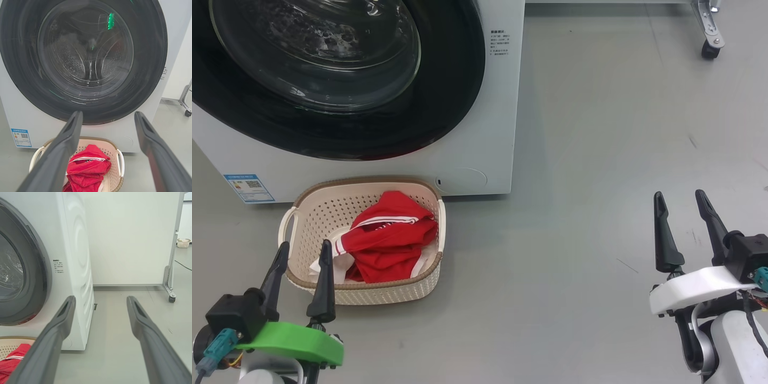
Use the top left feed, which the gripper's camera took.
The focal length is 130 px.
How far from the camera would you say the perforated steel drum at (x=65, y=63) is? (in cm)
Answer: about 45 cm
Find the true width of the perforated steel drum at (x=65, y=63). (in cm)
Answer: about 30 cm
